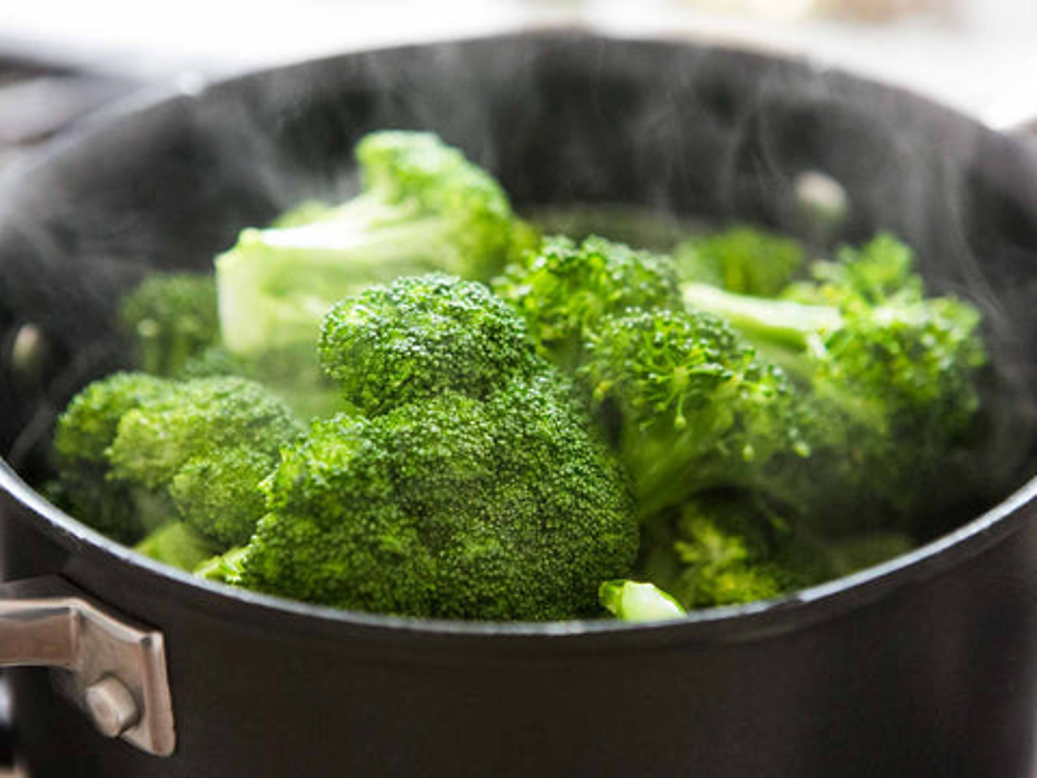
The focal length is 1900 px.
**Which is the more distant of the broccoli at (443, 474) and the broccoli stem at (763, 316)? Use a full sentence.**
Of the two, the broccoli at (443, 474) and the broccoli stem at (763, 316), the farther is the broccoli stem.

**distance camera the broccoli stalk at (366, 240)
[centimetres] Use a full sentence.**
The broccoli stalk at (366, 240) appears at a camera distance of 42.3 cm.

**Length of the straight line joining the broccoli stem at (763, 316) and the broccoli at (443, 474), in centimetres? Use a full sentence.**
The Euclidean distance from the broccoli stem at (763, 316) to the broccoli at (443, 474) measures 10.0 cm.

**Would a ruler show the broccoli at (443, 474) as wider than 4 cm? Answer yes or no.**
yes

